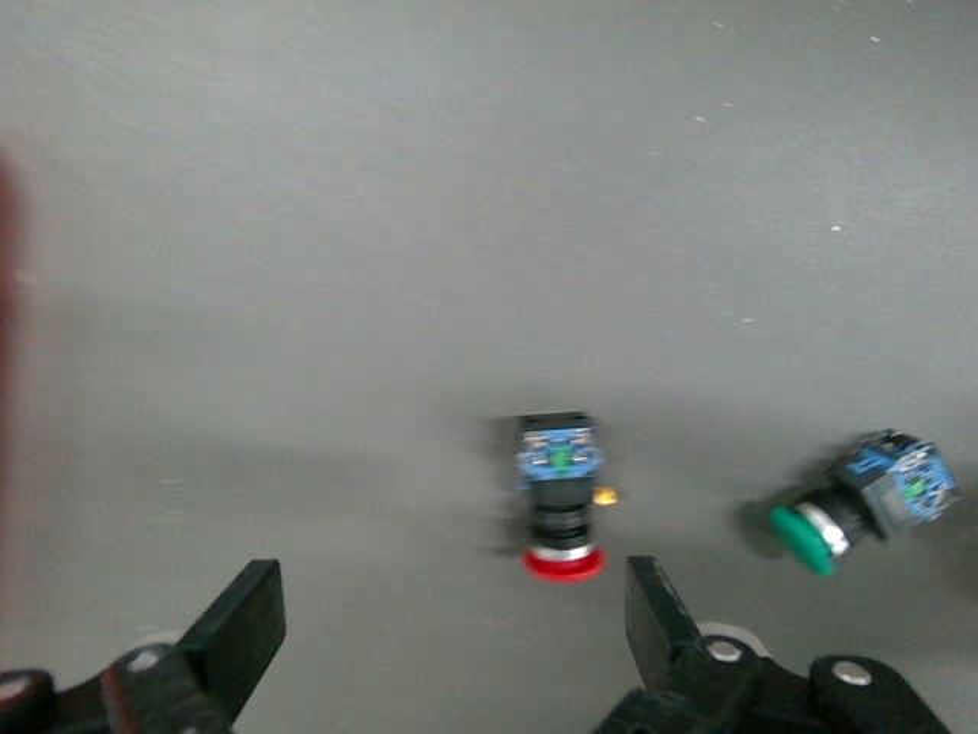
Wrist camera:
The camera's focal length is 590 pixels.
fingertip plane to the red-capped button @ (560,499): 110 mm.
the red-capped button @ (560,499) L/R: Right.
